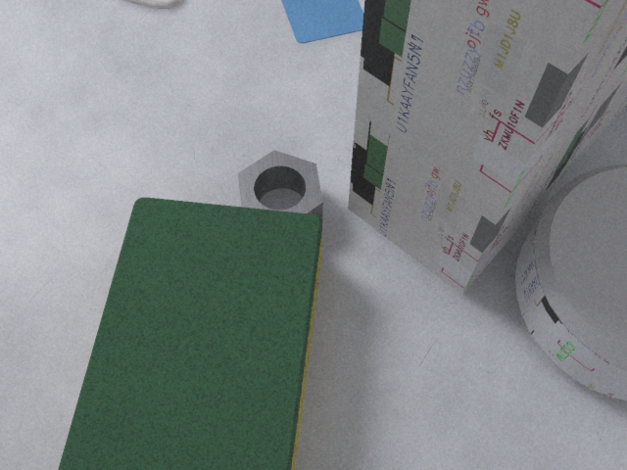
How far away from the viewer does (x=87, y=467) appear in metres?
0.205

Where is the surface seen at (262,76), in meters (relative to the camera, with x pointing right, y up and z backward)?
(-0.024, 0.075, -0.319)

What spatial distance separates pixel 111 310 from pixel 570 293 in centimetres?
15.6

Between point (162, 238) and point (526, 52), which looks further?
point (162, 238)

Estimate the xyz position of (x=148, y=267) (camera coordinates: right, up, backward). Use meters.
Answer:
(-0.058, -0.012, -0.237)

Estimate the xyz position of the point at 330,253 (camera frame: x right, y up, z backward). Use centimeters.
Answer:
(0.7, -0.7, -27.5)

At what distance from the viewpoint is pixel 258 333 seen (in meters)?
0.225

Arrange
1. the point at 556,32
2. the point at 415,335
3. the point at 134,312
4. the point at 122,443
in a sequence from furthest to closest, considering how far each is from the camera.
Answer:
the point at 415,335
the point at 134,312
the point at 122,443
the point at 556,32

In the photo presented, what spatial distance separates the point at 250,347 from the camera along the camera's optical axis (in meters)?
0.223

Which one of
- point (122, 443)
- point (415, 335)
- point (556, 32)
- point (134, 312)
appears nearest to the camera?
point (556, 32)

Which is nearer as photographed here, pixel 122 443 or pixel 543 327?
pixel 122 443

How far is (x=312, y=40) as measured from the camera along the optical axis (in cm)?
32.8

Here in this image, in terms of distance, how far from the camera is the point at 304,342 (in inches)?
8.82

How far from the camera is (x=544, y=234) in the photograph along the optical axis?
241mm

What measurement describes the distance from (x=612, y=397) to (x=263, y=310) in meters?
0.128

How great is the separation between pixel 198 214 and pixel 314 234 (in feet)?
0.142

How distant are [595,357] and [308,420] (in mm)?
101

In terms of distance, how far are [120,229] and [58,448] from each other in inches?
3.50

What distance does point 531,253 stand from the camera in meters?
0.244

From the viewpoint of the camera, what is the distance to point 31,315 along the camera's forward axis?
0.262 metres

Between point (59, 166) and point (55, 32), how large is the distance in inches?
3.18

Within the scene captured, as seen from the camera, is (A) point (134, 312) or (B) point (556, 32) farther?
(A) point (134, 312)

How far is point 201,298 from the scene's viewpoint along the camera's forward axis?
0.231 m
